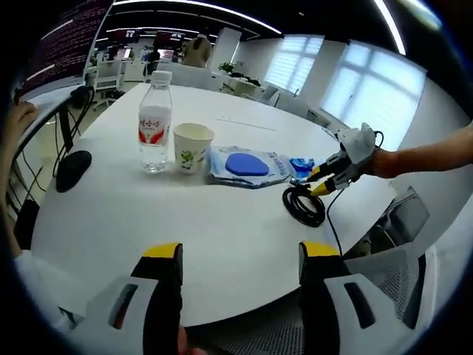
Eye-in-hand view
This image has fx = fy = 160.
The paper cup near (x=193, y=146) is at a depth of 240 mm.
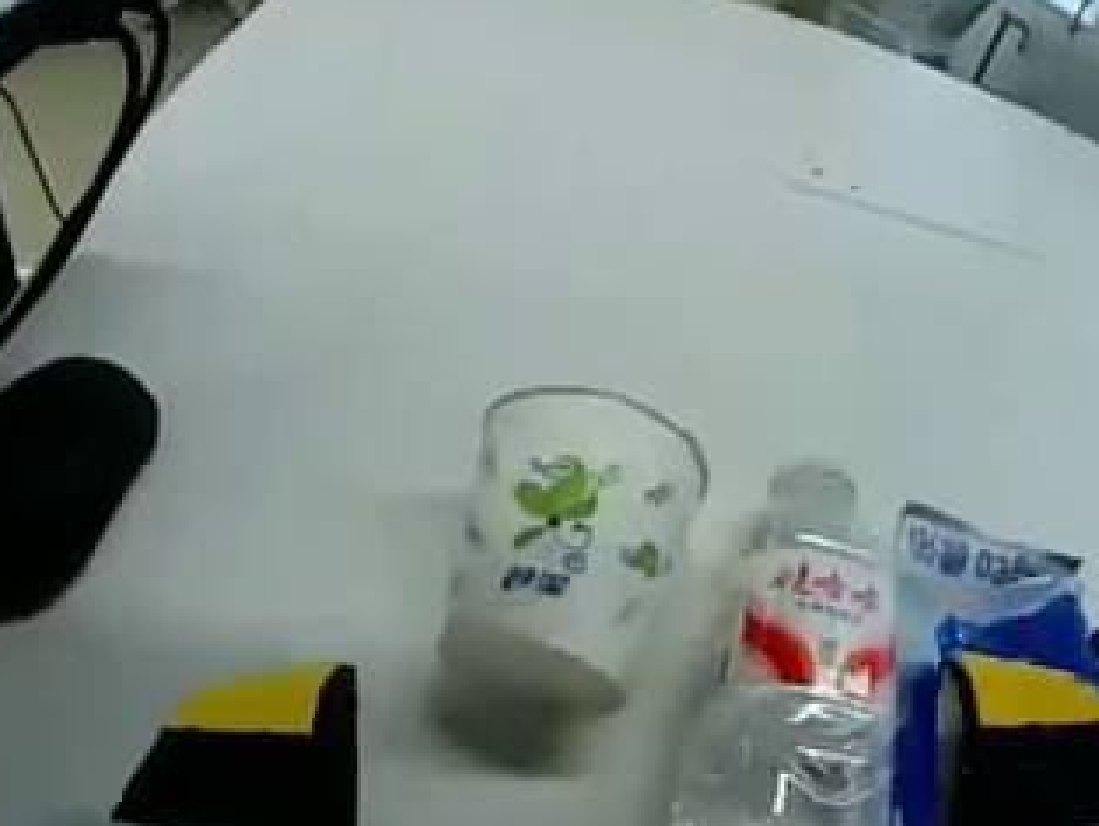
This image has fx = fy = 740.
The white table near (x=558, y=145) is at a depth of 468 mm.
